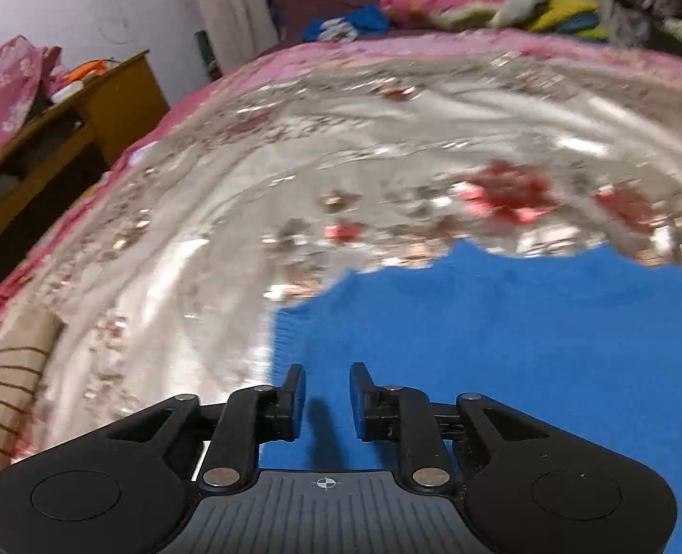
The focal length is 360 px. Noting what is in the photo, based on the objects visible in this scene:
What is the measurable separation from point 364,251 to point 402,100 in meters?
0.313

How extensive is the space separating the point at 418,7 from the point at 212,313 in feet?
4.938

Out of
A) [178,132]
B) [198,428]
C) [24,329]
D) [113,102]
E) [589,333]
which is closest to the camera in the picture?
[198,428]

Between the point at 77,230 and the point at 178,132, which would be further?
the point at 178,132

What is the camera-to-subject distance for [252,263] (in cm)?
30.3

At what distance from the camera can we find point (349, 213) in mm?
333

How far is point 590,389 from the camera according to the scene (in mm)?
147

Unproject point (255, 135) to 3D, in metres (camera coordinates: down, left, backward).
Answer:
(-0.222, 0.132, -0.518)

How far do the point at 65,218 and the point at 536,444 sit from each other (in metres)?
0.831

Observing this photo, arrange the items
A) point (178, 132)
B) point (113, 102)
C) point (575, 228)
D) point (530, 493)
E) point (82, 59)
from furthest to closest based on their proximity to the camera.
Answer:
point (82, 59) → point (113, 102) → point (178, 132) → point (575, 228) → point (530, 493)

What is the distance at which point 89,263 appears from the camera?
412 millimetres

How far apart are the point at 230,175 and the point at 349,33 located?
1.320m

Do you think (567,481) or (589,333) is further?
(589,333)

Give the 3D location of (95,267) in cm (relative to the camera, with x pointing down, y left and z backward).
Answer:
(-1.5, 32.8, -40.0)

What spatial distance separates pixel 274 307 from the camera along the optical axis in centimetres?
26.4

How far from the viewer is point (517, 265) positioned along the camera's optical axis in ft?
0.772

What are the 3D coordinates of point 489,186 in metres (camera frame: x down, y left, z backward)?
(-0.087, -0.142, -0.316)

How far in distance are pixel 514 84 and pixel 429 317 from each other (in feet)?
1.480

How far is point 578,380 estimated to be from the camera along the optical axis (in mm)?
154

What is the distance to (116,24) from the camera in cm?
124.8

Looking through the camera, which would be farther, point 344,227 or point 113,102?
point 113,102

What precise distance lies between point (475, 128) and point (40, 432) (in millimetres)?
586

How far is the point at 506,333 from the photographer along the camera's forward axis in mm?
204
